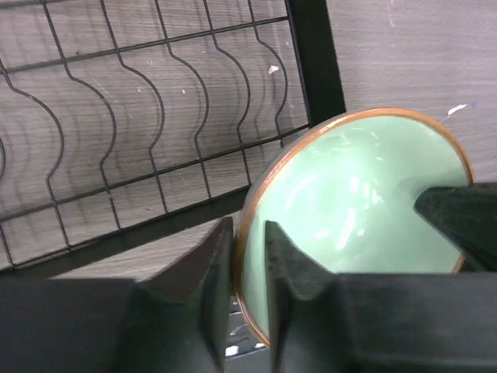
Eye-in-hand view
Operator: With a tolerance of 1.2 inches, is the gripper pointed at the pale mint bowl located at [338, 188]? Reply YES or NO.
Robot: NO
